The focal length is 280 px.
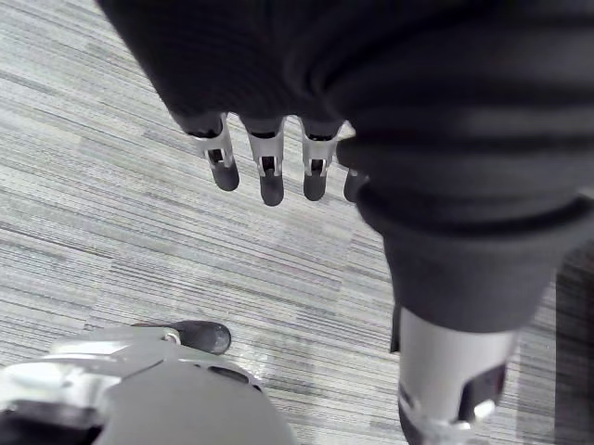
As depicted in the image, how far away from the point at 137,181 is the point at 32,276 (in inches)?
8.90

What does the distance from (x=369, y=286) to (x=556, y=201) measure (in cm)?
60.7

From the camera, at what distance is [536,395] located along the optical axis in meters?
0.723

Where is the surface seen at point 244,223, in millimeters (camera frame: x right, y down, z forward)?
(-123, -16, 576)

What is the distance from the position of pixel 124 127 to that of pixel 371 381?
2.349 ft

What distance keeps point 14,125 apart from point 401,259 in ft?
2.314

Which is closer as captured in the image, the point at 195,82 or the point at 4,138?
the point at 195,82

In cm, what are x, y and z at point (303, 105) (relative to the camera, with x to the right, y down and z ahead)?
(0.0, -3.4, 7.7)

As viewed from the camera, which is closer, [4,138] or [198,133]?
[198,133]

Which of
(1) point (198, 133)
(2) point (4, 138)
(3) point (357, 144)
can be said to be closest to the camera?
(3) point (357, 144)

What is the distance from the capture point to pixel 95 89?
537 mm

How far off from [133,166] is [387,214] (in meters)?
0.591

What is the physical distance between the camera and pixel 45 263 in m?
0.467

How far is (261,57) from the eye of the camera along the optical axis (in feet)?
0.210

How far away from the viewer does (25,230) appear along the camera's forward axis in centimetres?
46.7

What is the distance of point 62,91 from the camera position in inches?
20.46

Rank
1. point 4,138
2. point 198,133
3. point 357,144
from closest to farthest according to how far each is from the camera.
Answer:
point 357,144, point 198,133, point 4,138

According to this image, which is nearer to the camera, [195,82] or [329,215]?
[195,82]

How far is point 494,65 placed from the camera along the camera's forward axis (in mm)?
42

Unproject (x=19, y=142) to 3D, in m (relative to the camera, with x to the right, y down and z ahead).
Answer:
(-0.498, -0.156, 0.485)

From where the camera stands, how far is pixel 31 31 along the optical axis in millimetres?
522

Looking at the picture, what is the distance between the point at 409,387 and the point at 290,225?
51.9 cm

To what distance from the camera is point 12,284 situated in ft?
1.472
